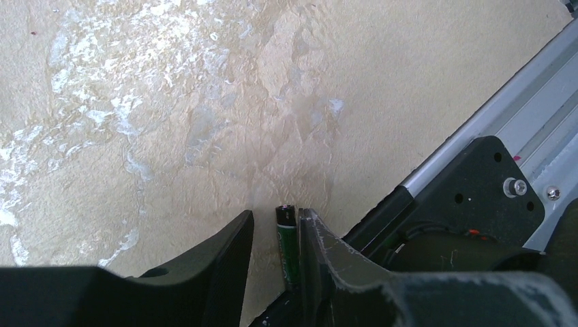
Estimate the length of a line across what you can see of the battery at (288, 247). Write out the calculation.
True size ~ 4.5 cm
Edge pixels: (285, 205), (292, 290)
Size in pixels = sqrt((292 - 285)**2 + (290 - 205)**2) = 85 px
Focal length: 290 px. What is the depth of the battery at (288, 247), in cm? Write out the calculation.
Depth = focal length * true size / size in pixels = 290 * 4.5 / 85 = 15.4 cm
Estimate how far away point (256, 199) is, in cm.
15.4
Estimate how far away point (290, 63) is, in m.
0.161
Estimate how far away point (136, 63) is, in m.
0.140
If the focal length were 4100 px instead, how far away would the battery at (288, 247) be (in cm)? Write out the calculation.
Depth = focal length * true size / size in pixels = 4100 * 4.5 / 85 = 217.1 cm
